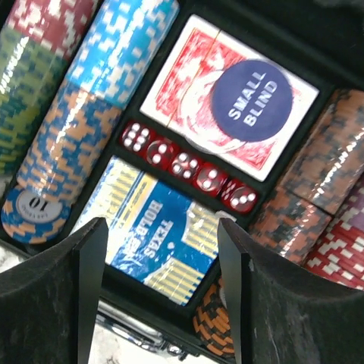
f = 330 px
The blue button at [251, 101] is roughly 4.8 centimeters across.
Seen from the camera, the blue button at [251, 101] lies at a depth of 19.3 centimeters.
